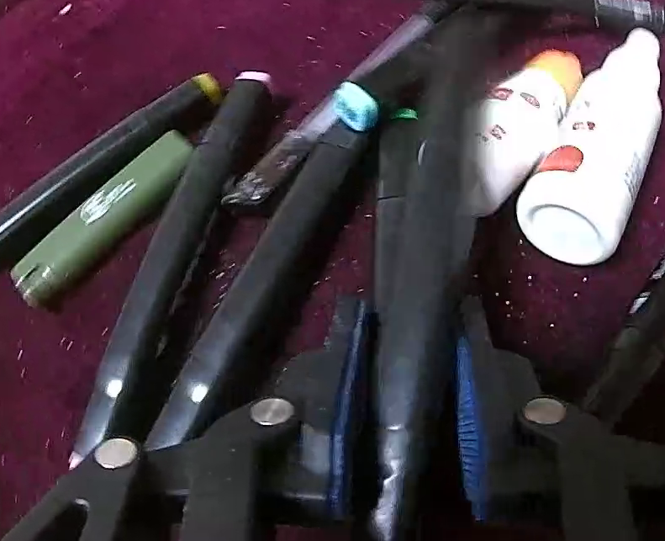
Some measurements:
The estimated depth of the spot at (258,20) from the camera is 215 mm.
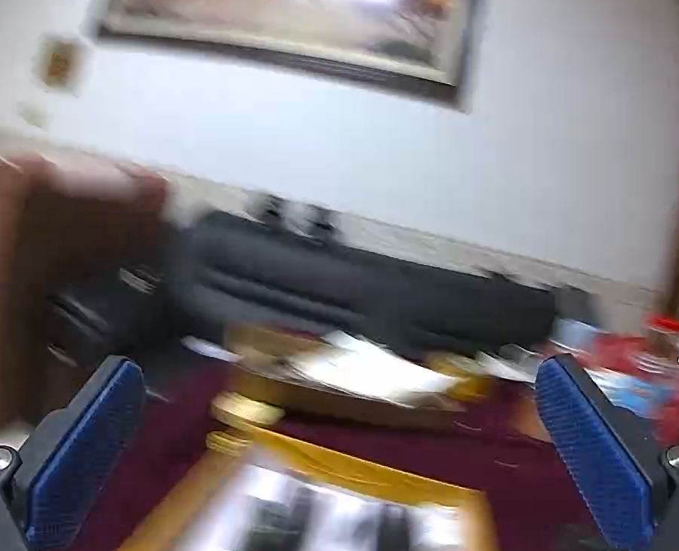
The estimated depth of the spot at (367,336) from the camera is 1686 mm.
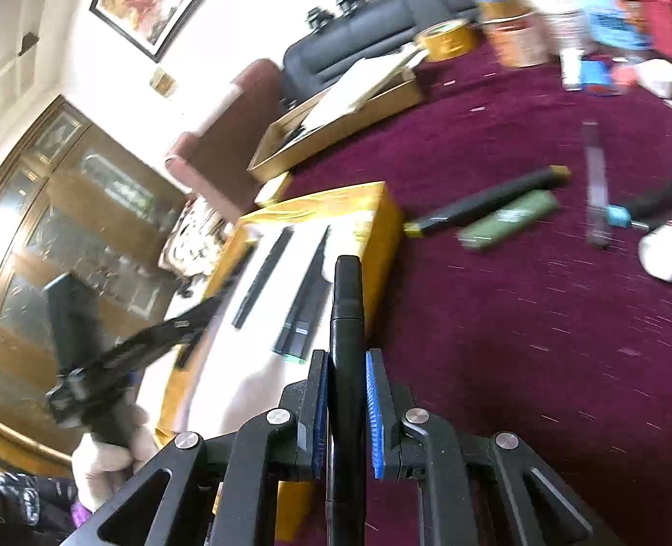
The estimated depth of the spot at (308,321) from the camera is 254 mm.
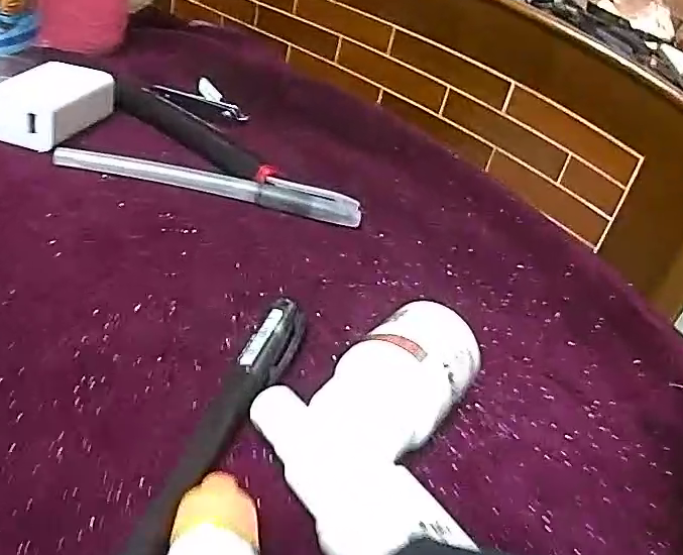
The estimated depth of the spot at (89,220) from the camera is 237 mm.
